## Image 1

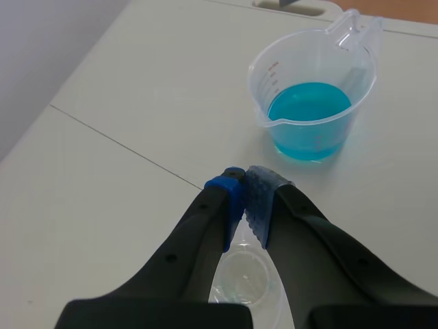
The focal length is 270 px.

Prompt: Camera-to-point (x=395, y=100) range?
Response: It's roughly 26.2 cm from the lens.

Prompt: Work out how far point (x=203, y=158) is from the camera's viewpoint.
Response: 30.0 cm or so.

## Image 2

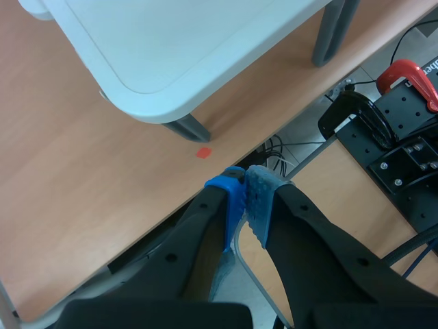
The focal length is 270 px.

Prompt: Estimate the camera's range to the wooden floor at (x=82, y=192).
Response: Approximately 51.7 cm.

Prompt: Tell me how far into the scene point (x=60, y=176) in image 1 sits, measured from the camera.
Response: Close to 35.5 cm.

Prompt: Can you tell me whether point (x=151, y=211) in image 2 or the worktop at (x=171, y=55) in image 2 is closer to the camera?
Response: That's the worktop at (x=171, y=55) in image 2.

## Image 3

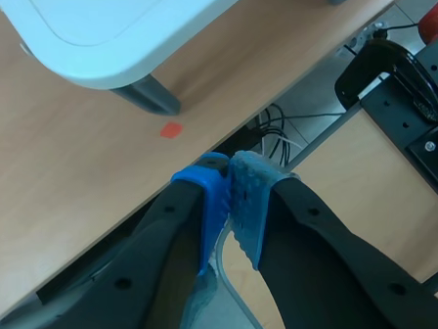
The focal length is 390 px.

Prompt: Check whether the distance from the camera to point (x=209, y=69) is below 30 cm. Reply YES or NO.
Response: NO

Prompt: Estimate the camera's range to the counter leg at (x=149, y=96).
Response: Roughly 36.3 cm.

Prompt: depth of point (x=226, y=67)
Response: About 46.4 cm.

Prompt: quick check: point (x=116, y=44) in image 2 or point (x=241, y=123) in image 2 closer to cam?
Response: Should be point (x=116, y=44) in image 2.

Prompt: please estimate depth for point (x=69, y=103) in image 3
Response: Approximately 49.1 cm.

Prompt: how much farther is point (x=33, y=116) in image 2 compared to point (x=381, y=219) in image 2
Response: 14.9 cm behind.

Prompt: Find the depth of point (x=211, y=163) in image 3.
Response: Around 12.4 cm.

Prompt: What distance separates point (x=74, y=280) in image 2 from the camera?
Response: The depth is 50.8 cm.

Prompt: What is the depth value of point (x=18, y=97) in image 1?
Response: Roughly 49.7 cm.

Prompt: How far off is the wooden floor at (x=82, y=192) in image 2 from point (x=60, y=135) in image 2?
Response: Somewhere around 12.5 cm.

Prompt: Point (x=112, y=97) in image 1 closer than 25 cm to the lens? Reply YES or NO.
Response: NO

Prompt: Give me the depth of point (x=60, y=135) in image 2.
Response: Maybe 53.5 cm.

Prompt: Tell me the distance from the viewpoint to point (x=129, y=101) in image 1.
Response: It's about 37.0 cm away.

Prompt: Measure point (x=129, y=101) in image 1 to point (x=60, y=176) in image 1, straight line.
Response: Around 13.5 cm.

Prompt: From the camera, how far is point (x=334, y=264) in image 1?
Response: About 6.8 cm.

